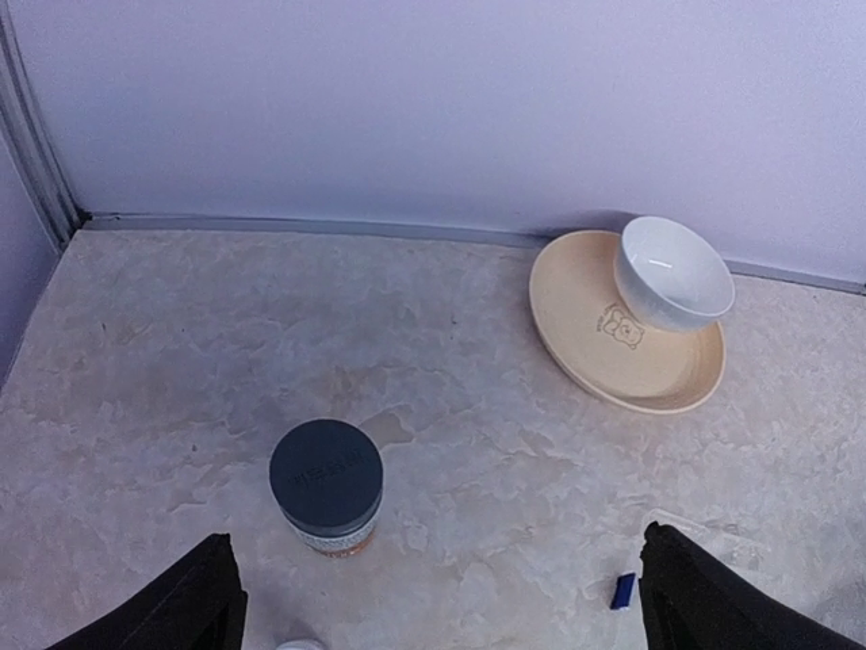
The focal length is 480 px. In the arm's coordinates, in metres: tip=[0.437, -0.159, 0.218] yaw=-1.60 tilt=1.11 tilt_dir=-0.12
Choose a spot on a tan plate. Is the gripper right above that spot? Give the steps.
Tan plate: at (642, 369)
Going straight down, the gripper lands at: (384, 612)
Offset right in the picture ≈ 0.217 m
Offset up in the picture ≈ 0.187 m
Picture right, in the arm's axes = (cos(yaw), sin(yaw)) = (cos(-1.60), sin(-1.60)) = (-0.029, -1.000)
Picture up, in the arm's axes = (-sin(yaw), cos(yaw)) = (1.000, -0.029)
Move = offset right · picture right + offset up · picture up = 0.217 · (-0.029, -1.000) + 0.187 · (1.000, -0.029) = (0.181, -0.222) m
Target = tip + move = (0.437, -0.159) + (0.181, -0.222) = (0.618, -0.381) m
Distance to move = √(0.181² + (-0.222)²) = 0.286 m
Lined up (within 0.02 m)? 0.286 ≥ 0.02, so no
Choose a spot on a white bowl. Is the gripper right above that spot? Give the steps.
White bowl: at (674, 283)
Going straight down, the gripper lands at: (384, 612)
Offset right in the picture ≈ 0.265 m
Offset up in the picture ≈ 0.268 m
Picture right, in the arm's axes = (cos(yaw), sin(yaw)) = (cos(-1.60), sin(-1.60)) = (-0.029, -1.000)
Picture up, in the arm's axes = (-sin(yaw), cos(yaw)) = (1.000, -0.029)
Move = offset right · picture right + offset up · picture up = 0.265 · (-0.029, -1.000) + 0.268 · (1.000, -0.029) = (0.260, -0.273) m
Target = tip + move = (0.437, -0.159) + (0.260, -0.273) = (0.697, -0.432) m
Distance to move = √(0.260² + (-0.273)²) = 0.377 m
Lined up (within 0.02 m)? 0.377 ≥ 0.02, so no
